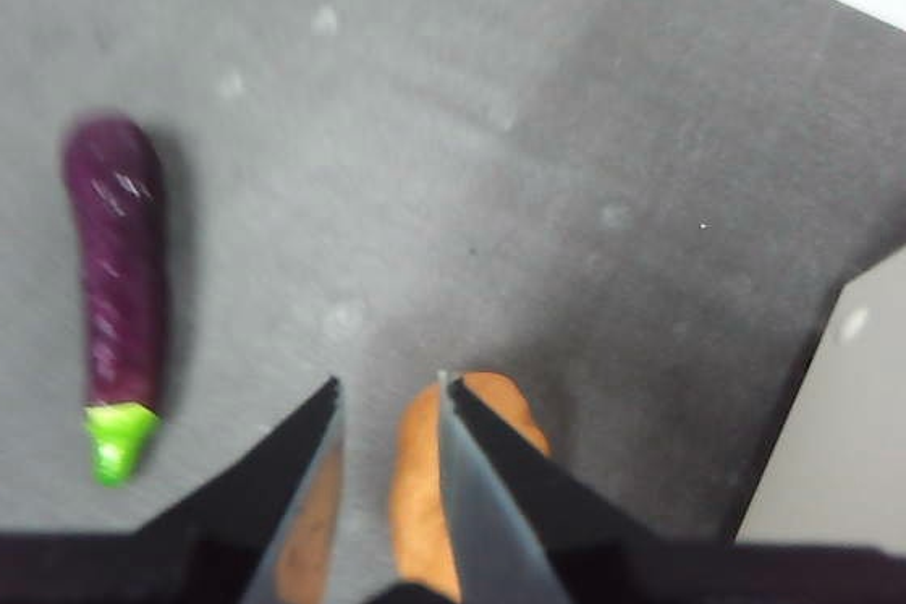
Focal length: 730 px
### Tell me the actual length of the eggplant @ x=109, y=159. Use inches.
6

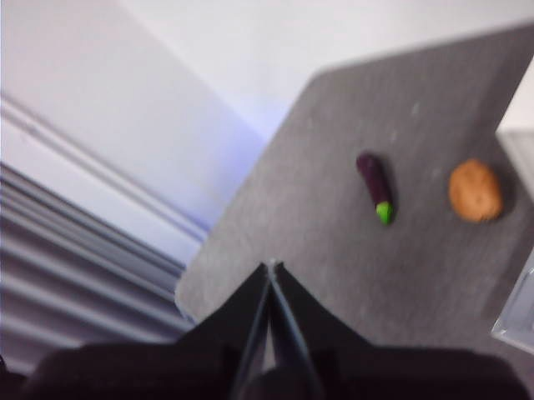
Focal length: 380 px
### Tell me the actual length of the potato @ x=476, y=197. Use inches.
4

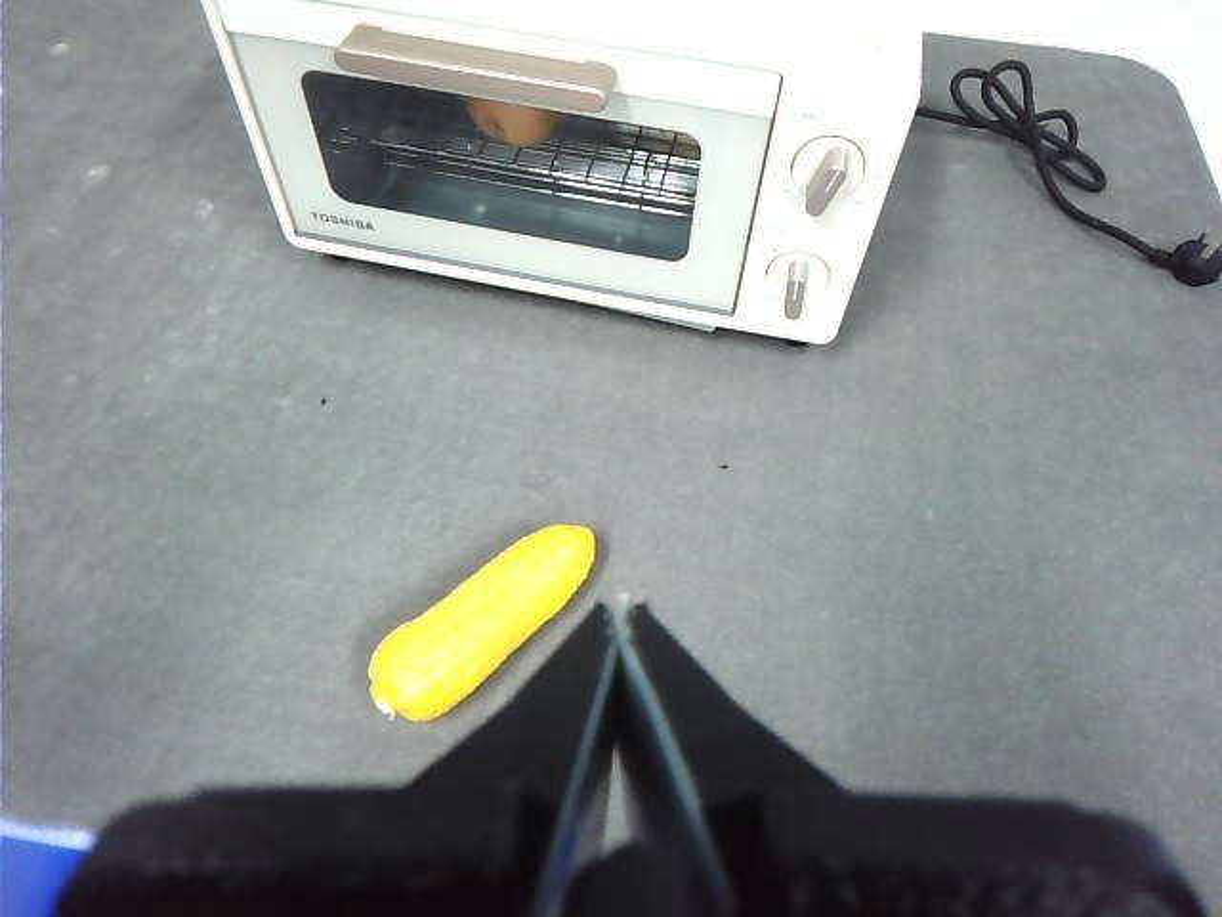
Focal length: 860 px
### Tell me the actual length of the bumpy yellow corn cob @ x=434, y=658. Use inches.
5

